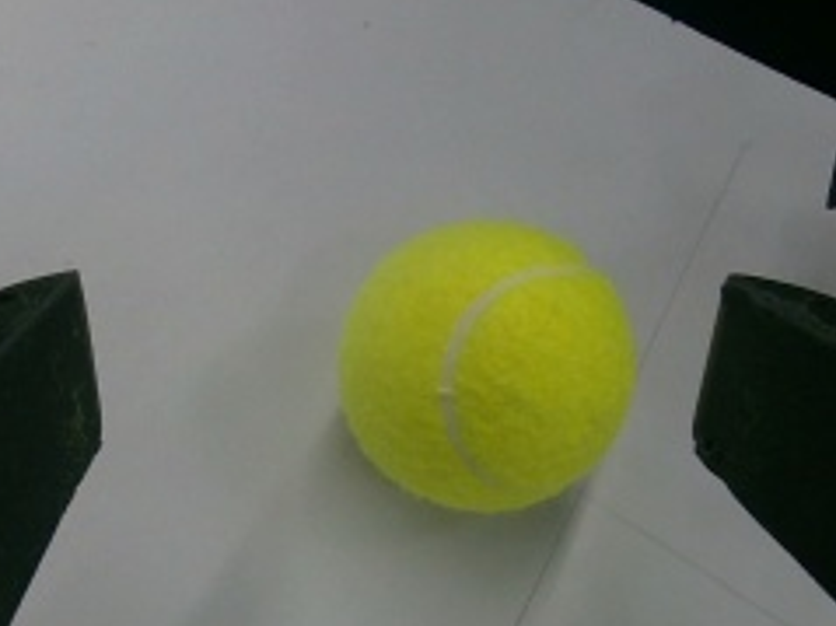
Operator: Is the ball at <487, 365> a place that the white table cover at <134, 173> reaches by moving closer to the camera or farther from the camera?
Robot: Closer.
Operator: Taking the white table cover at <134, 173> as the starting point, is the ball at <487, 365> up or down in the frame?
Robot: Down.
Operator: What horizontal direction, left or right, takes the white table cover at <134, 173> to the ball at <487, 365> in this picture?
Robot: Right.
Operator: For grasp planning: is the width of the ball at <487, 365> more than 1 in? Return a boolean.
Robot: True
